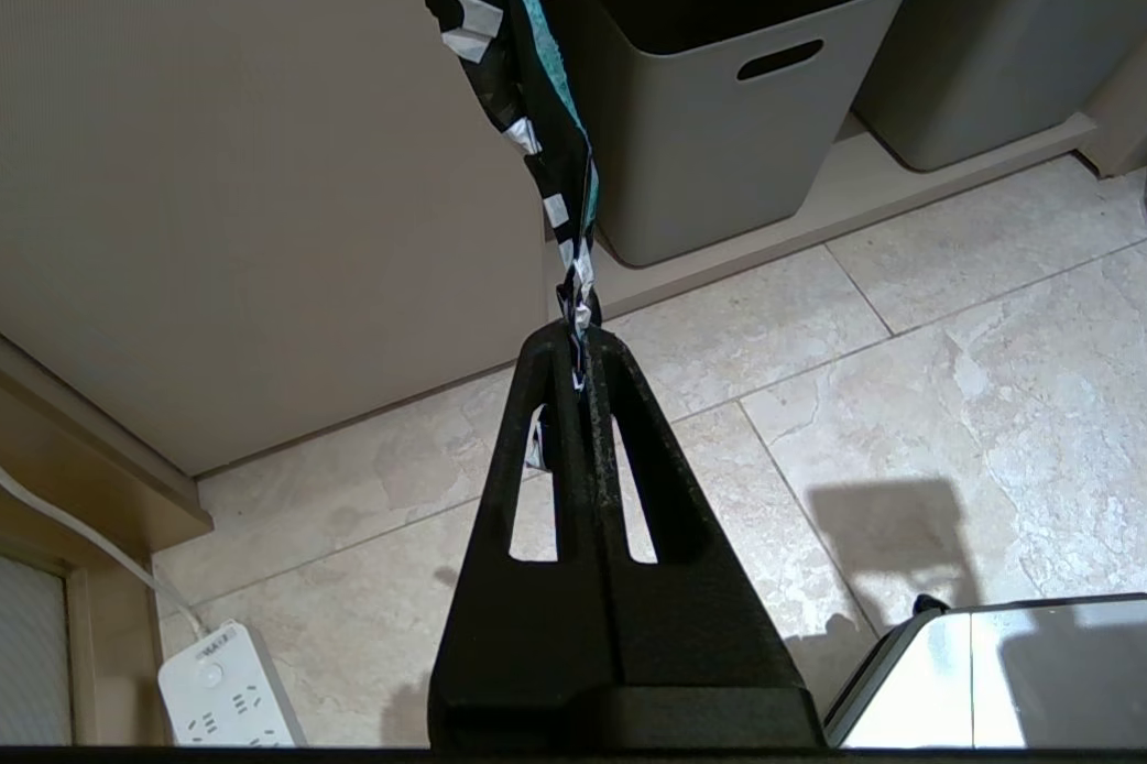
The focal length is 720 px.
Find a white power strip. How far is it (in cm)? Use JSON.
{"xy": [219, 685], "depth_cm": 61.9}
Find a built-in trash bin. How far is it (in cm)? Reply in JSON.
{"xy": [718, 57], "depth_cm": 55.2}
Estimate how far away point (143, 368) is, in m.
0.560
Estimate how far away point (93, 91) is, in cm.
37.2
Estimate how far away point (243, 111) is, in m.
0.414
